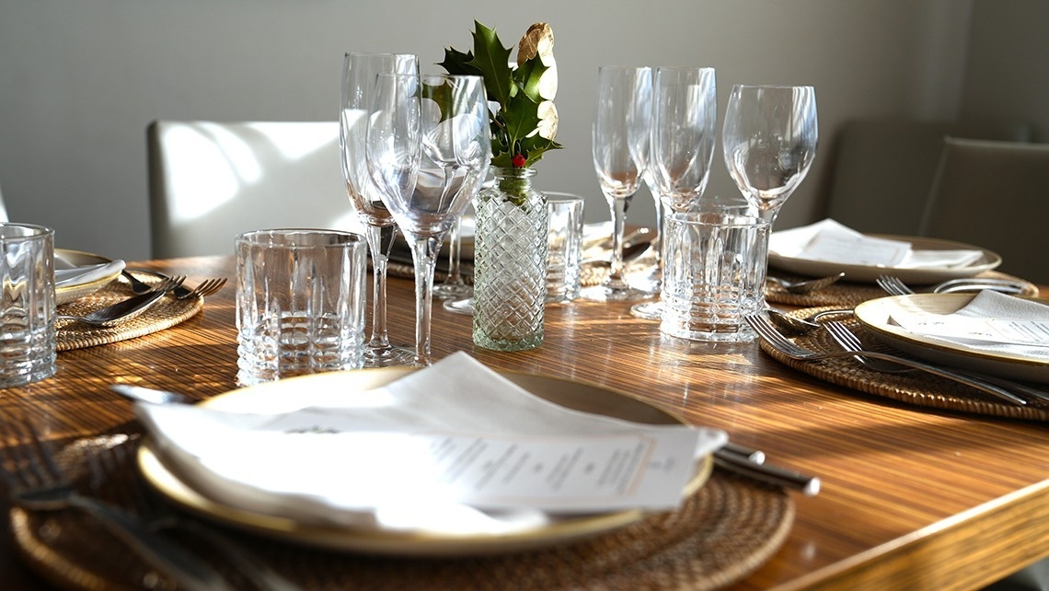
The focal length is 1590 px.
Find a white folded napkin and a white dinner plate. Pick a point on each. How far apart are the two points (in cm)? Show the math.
White folded napkin: pixel (430, 454), depth: about 81.9 cm
White dinner plate: pixel (407, 540), depth: about 72.6 cm
Difference in the image plane: about 3.1 cm
Depth difference = 81.9 - 72.6 = 9.3 cm
Distance = sqrt(difference in the image plane^2 + depth difference^2) = sqrt(3.1^2 + 9.3^2) = 9.8 cm
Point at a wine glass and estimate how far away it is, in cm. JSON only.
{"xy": [368, 192], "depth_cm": 108.0}
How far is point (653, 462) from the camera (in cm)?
78.9
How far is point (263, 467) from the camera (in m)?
0.798
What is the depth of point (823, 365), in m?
1.089
